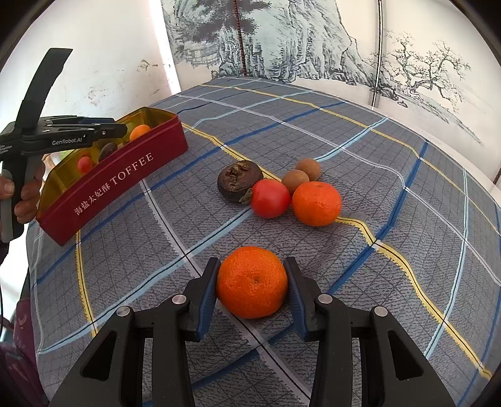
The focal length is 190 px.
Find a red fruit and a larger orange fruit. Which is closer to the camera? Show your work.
Red fruit: pixel (270, 201), depth ≈ 13.9 cm
Larger orange fruit: pixel (251, 287), depth ≈ 8.9 cm
Compare the depths: 8.9 < 13.9
Answer: larger orange fruit
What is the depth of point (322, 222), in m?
0.131
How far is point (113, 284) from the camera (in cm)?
12.4
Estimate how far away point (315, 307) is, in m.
0.074
